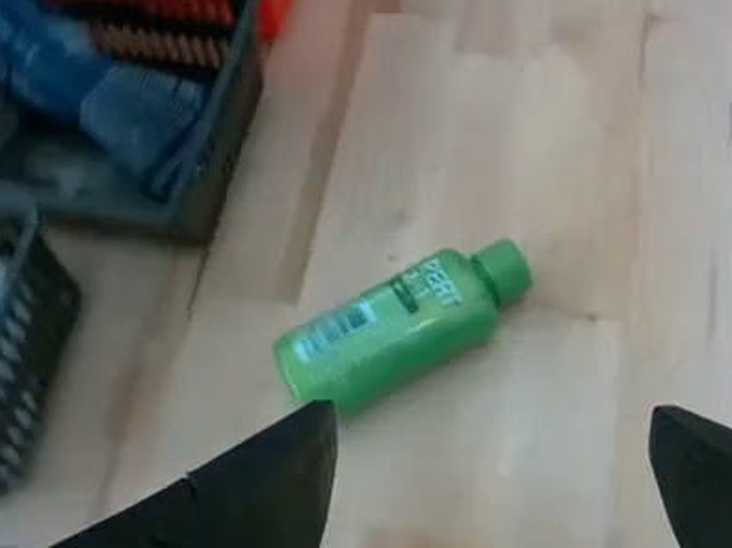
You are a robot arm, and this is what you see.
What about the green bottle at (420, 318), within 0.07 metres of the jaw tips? no
